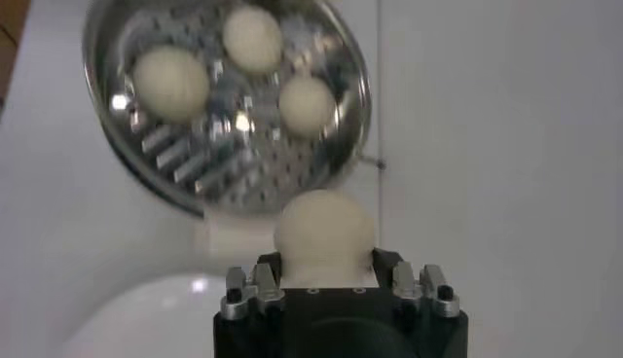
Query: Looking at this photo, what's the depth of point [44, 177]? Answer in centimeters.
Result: 41.8 cm.
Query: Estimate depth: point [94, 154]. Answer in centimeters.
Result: 44.7 cm.
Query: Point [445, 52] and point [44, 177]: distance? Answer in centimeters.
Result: 72.5 cm.
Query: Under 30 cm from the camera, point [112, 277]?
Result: No.
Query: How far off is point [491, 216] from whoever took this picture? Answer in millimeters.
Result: 664 mm.
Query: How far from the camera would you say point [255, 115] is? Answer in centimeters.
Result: 40.1 cm.
